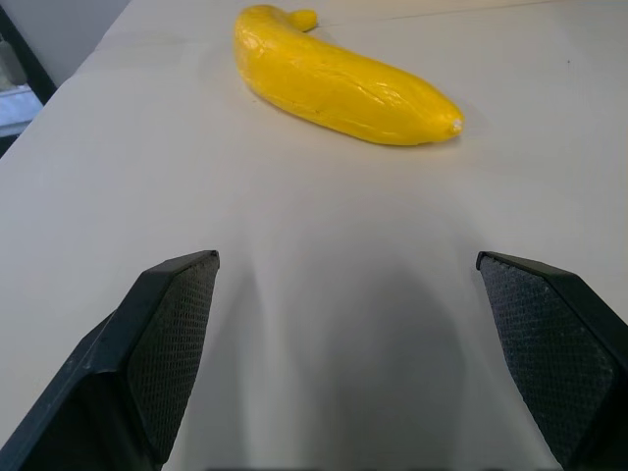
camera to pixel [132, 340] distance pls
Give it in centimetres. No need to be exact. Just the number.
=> 6
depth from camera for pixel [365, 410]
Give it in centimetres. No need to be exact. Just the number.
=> 9
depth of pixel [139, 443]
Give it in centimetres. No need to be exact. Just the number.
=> 6
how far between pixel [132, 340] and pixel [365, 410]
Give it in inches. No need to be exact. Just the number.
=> 2
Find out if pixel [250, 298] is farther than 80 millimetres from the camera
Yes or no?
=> Yes
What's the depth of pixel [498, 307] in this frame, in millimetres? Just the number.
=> 90
